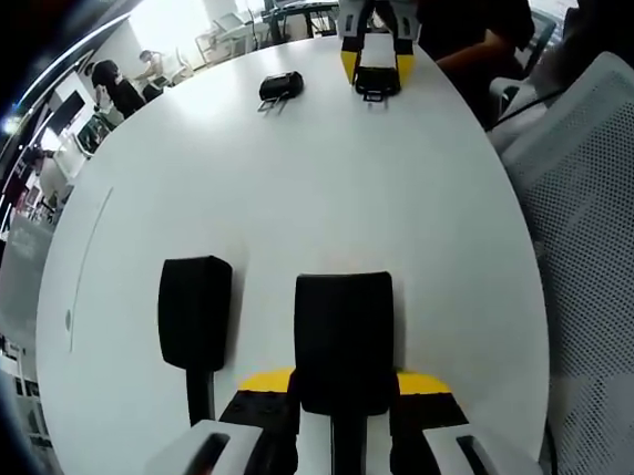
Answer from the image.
**Question:** Compute the depth of the point at (x=274, y=411) in camera coordinates. (in cm)
**Answer:** Roughly 6.4cm from the viewpoint.

**Question:** Compute the depth of the point at (x=384, y=443) in camera coordinates. (in cm)
**Answer:** Roughly 9.3cm from the viewpoint.

**Question:** Compute the depth of the point at (x=245, y=119) in camera coordinates. (in cm)
**Answer:** Roughly 25.9cm from the viewpoint.

**Question:** Compute the depth of the point at (x=279, y=193) in camera coordinates. (in cm)
**Answer:** Roughly 18.6cm from the viewpoint.

**Question:** Compute the depth of the point at (x=453, y=196) in camera coordinates. (in cm)
**Answer:** Roughly 15.4cm from the viewpoint.

**Question:** Compute the depth of the point at (x=504, y=159) in camera coordinates. (in cm)
**Answer:** Roughly 16.7cm from the viewpoint.

**Question:** Give the depth of the point at (x=150, y=319) relative to the camera. (in cm)
**Answer:** I'd say 16.3cm.

